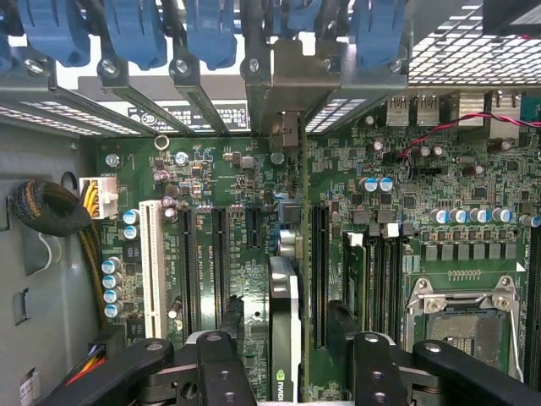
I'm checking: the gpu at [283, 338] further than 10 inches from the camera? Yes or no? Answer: No
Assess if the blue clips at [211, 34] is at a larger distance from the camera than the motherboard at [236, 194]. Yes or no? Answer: No
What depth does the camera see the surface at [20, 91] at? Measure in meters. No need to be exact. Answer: I'd say 0.09 meters.
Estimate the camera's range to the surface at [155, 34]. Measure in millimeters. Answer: Its depth is about 82 millimeters.
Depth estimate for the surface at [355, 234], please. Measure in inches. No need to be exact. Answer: It's about 8 inches away.
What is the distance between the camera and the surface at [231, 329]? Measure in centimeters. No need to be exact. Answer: It's about 12 centimeters away.
